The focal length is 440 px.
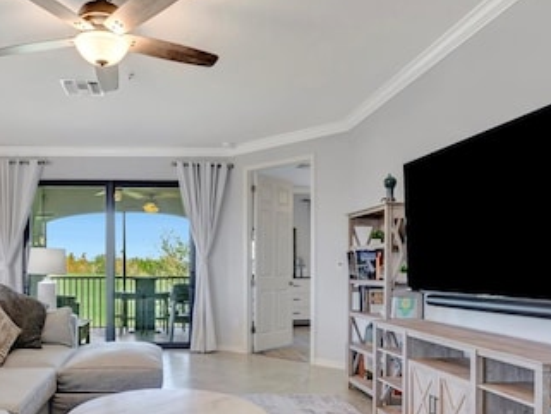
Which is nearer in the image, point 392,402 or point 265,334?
point 392,402

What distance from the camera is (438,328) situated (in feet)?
9.48

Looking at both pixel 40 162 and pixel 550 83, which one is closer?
pixel 550 83

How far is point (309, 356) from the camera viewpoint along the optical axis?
16.9 ft

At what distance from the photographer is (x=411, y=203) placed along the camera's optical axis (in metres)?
3.52

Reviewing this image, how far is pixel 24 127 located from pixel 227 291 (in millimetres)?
3099

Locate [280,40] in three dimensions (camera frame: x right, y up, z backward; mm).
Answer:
(-11, 1102, -3208)

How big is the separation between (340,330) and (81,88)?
11.5 ft

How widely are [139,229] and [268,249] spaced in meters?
1.74

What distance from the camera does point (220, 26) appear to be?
9.66ft

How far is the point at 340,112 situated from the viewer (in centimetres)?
479

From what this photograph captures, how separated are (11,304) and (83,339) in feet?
4.74

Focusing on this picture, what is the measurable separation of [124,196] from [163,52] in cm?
349

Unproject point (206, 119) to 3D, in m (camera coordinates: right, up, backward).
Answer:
(-0.76, 0.90, -4.70)

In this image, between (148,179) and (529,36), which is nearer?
(529,36)

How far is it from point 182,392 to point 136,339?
3.73 m

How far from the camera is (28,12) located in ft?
8.35

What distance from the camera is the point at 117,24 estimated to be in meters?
2.24

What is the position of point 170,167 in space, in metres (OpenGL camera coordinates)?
(-1.40, 0.50, -5.68)

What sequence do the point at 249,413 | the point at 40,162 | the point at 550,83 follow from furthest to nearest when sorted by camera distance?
1. the point at 40,162
2. the point at 550,83
3. the point at 249,413

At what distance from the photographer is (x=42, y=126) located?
4.55m

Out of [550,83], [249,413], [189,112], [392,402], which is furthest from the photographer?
[189,112]

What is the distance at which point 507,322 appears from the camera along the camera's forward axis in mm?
2799
